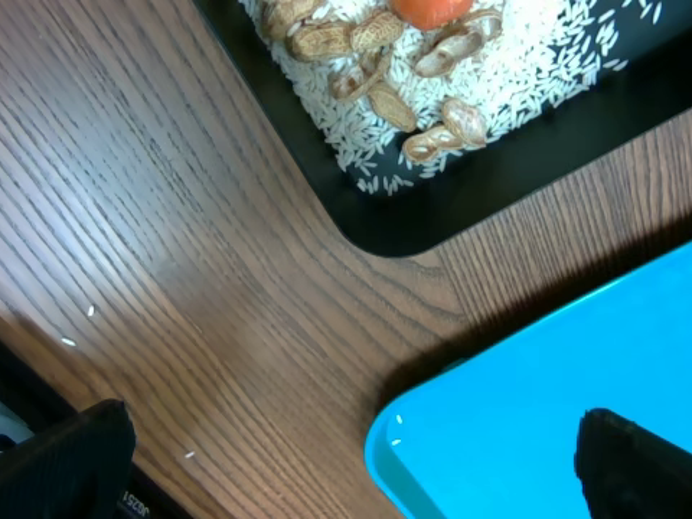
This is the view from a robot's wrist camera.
The real-world distance between the point at <567, 482> and the black tray located at <369, 229> is approximately 23.1cm.
Along the camera's viewing axis, the black tray located at <369, 229> is 18.5cm out.
The camera is separated from the point at <394, 398> by 23.9cm.
The camera sees the point at <567, 482> at a depth of 29.4cm.
The estimated distance from the point at <267, 240> to the point at <635, 415> is 23.9cm.
The distance between the lens and the point at <231, 265> is 21.3cm.
The segment joining the point at <338, 486> and the point at <394, 398> has a length of 8.5cm.
